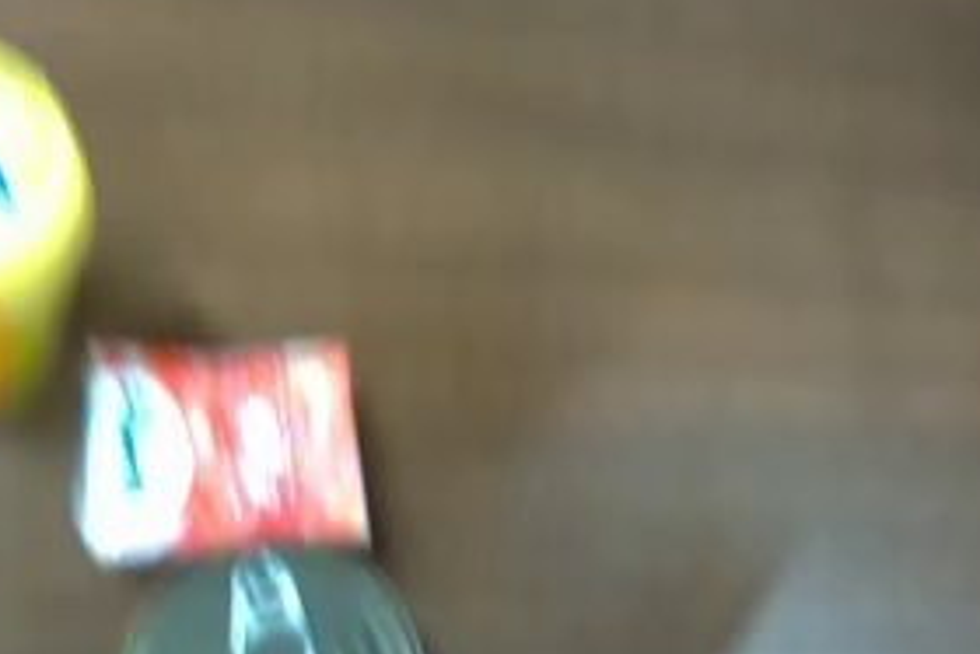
Quick check: is the red-and-white packet at (225, 442) too wide for fingers that open to 5 cm?
Answer: Yes
Considering only horizontal position, should the red-and-white packet at (225, 442) be moved right or left to be centred in the frame?
Answer: Right
